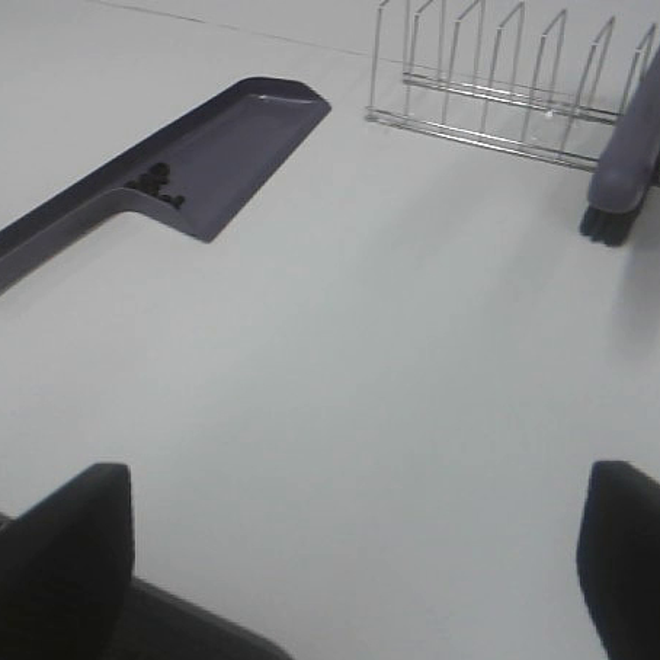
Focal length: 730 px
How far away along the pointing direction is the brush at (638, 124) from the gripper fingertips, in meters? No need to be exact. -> 0.38
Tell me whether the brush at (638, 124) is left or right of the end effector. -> right
